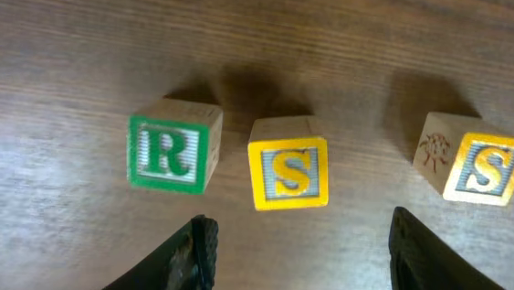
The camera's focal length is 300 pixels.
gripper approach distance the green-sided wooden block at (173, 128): 2.9cm
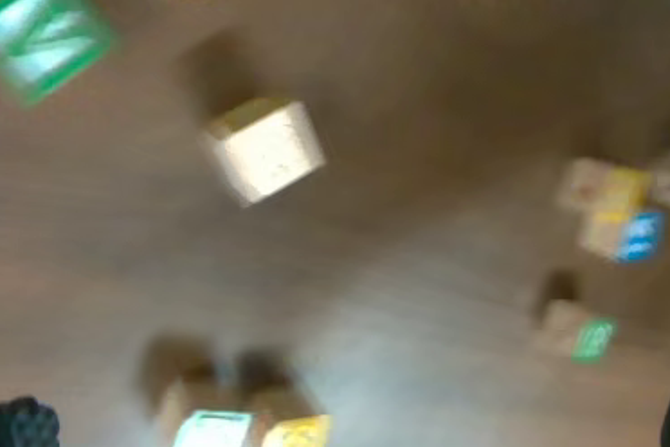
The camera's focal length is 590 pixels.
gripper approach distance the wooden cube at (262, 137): 15.5cm
